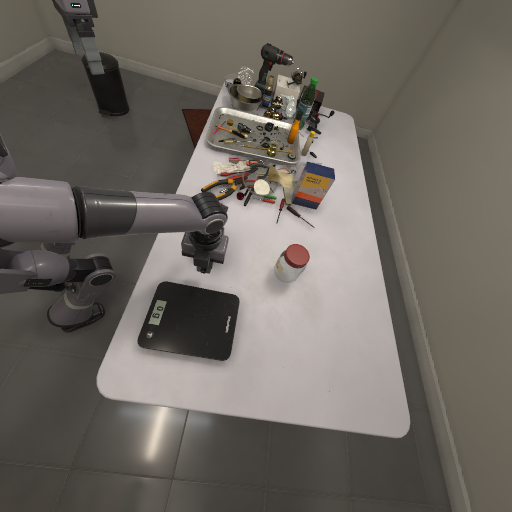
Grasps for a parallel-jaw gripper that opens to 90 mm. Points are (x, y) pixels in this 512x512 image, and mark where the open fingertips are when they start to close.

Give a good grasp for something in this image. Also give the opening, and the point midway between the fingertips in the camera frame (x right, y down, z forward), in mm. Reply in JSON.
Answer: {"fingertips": [[281, 251], [307, 268]], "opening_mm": 88, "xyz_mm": [108, 11, 659]}

